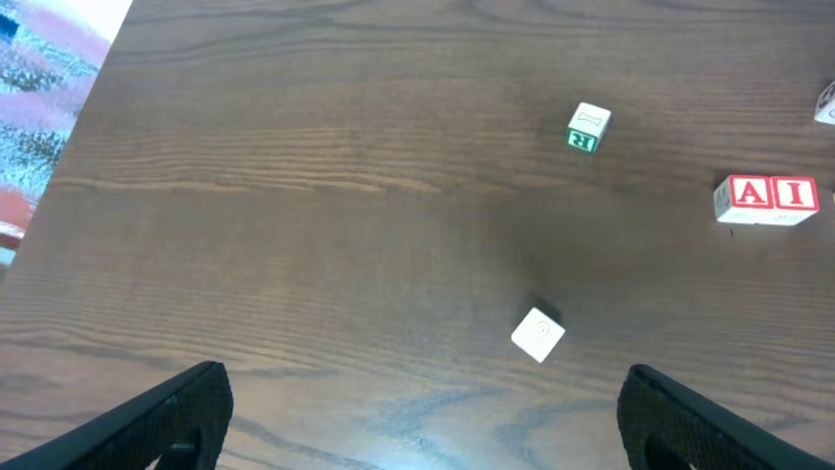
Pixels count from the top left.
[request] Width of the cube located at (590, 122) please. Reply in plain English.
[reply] It measures about 3.1 centimeters.
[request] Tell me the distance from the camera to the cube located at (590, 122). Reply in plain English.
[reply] Maybe 38.6 centimeters.
